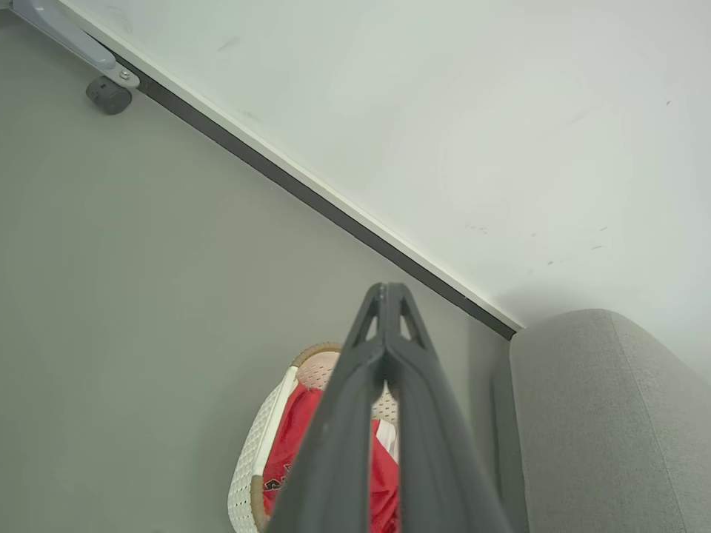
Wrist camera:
Looking through the camera, pixel column 378, row 126 is about 649 mm away.
Along the camera's viewing axis, pixel column 7, row 38 is 586 mm out.
Pixel column 670, row 371 lies at roughly 588 mm from the camera.
The camera is separated from pixel column 683, row 398 by 554 mm.
Looking through the camera, pixel column 244, row 169 is about 734 mm away.
